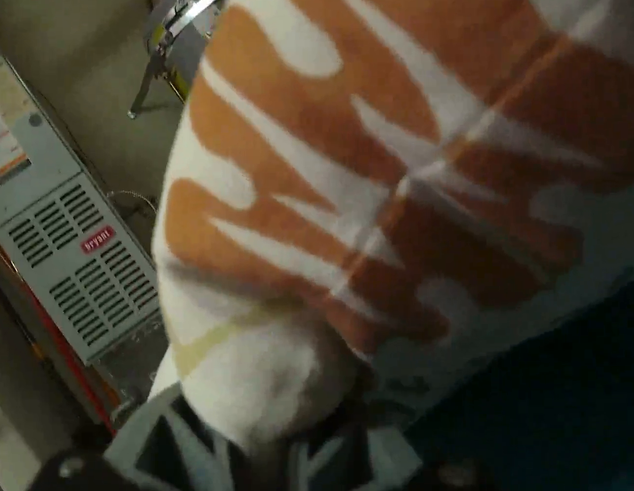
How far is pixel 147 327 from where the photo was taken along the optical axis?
143.8 centimetres

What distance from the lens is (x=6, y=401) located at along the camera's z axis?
4.246 feet

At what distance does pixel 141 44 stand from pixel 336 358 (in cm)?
243.4

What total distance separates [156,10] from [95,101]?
0.537m

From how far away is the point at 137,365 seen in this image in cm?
149.6

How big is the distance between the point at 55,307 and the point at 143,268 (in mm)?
290

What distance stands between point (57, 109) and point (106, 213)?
0.970 meters

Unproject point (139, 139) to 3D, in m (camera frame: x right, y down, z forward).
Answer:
(-0.809, -0.495, 2.105)

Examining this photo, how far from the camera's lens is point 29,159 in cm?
135.5

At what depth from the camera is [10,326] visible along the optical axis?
1670mm

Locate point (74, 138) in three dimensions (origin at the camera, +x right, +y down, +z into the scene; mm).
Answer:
(-1092, -494, 2026)

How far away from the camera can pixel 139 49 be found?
2149 mm

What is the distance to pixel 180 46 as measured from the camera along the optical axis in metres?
1.777

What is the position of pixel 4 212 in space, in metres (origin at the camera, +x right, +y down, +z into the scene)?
(-0.947, -0.102, 1.318)

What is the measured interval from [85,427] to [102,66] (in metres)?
1.610

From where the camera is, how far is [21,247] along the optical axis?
132.2 centimetres

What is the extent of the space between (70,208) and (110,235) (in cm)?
15.2

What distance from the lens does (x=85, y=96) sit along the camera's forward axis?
6.758ft
